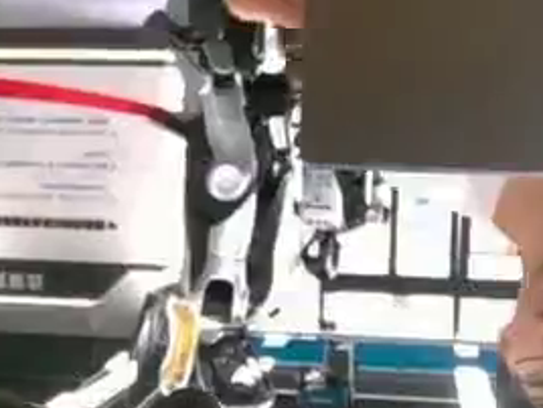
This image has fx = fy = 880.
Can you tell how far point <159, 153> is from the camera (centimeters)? about 647.7 centimeters
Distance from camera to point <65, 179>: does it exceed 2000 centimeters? no
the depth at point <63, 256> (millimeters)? about 6546 millimeters
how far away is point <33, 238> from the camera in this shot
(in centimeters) about 657.0 centimeters
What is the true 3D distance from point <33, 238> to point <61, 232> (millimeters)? about 217 millimeters
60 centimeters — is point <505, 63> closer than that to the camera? yes
